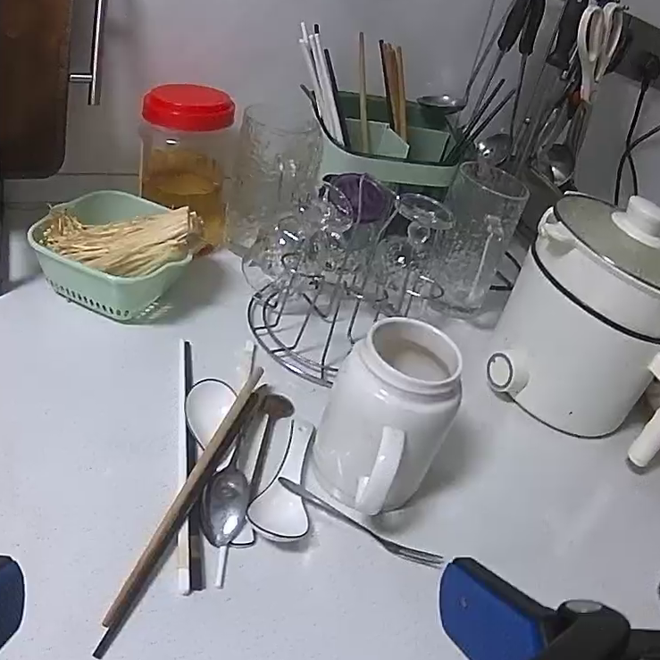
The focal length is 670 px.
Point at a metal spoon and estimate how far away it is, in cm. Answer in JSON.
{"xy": [229, 501], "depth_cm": 46.2}
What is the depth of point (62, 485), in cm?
45.3
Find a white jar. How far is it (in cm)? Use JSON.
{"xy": [388, 412], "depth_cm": 41.8}
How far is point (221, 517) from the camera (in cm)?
45.3
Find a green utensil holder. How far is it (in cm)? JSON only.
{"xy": [379, 148], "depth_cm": 67.0}
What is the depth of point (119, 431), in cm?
49.7
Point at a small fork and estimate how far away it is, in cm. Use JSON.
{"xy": [365, 528], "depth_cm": 46.7}
